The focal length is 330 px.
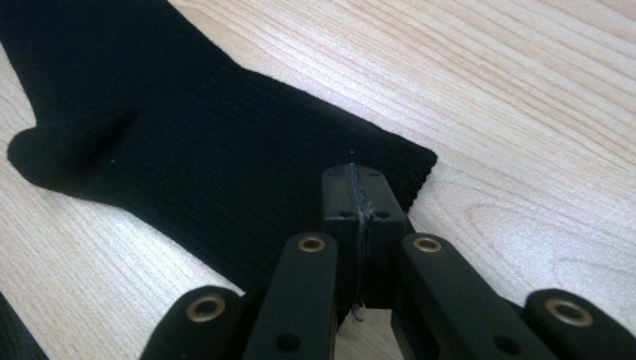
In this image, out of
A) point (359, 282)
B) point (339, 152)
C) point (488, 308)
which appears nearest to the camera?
point (488, 308)

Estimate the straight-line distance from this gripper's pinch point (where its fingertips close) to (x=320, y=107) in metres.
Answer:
0.041

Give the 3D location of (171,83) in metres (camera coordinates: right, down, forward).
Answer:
(-0.063, -0.042, 0.140)

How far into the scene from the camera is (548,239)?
10.8 centimetres

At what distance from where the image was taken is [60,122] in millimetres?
132

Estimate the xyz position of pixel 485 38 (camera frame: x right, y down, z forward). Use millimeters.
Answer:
(72, -61, 139)

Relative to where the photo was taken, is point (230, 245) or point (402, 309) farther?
point (230, 245)

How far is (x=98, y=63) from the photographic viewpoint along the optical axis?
0.492ft

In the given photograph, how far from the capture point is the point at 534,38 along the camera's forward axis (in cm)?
13.7

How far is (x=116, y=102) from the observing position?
0.457ft

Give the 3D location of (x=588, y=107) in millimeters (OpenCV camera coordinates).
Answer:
(103, -28, 123)

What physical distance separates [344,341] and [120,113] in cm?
12.4

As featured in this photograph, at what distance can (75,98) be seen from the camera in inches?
5.66

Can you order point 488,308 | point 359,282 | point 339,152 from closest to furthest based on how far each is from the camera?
point 488,308 < point 359,282 < point 339,152

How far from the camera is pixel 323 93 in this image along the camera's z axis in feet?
0.445

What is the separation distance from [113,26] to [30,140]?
0.071 metres

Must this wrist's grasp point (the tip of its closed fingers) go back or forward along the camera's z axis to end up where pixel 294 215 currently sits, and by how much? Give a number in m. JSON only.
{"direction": "back", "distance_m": 0.017}

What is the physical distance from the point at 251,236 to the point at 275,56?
82 mm

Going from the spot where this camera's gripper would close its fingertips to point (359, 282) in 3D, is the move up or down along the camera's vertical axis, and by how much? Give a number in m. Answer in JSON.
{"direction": "down", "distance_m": 0.019}

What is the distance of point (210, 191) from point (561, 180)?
0.126 metres

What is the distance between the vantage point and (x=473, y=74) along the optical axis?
133 millimetres

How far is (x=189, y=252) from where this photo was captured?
116mm

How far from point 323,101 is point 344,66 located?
0.067 feet

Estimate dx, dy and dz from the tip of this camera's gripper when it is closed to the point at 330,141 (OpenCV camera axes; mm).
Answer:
(-4, -21, 11)

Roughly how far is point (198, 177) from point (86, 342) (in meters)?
0.066

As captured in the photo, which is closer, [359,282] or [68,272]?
[359,282]

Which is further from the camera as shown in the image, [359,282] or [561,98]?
[561,98]
